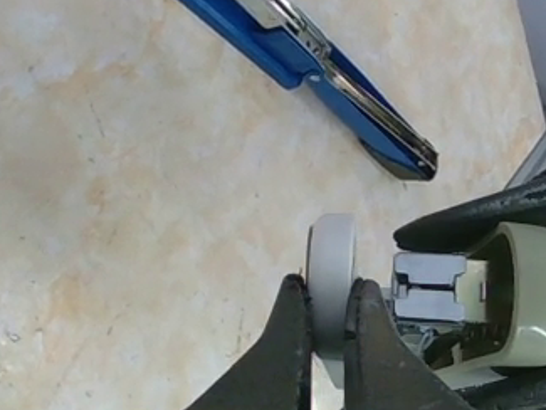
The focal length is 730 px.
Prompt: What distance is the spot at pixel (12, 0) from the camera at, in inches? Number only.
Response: 12.2

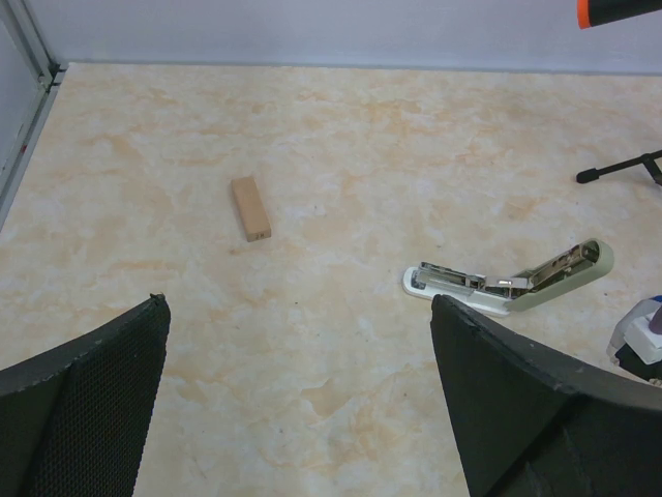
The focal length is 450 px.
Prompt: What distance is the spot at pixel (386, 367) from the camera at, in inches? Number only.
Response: 15.8

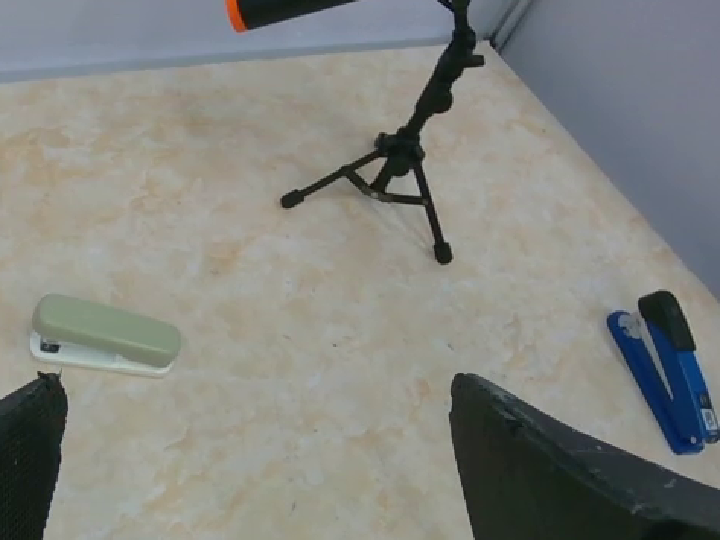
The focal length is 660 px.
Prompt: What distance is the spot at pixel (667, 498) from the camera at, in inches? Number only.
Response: 3.3

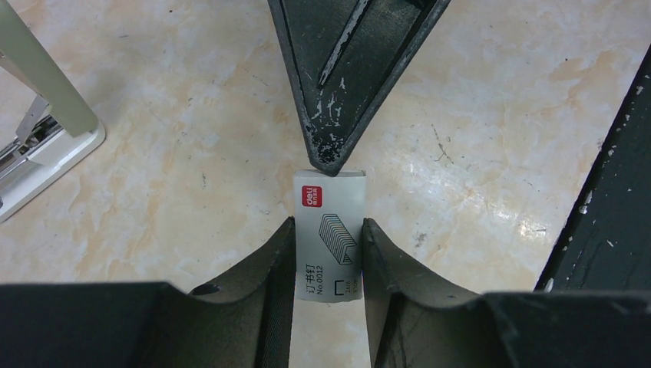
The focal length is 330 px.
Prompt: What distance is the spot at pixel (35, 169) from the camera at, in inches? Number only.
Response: 9.5

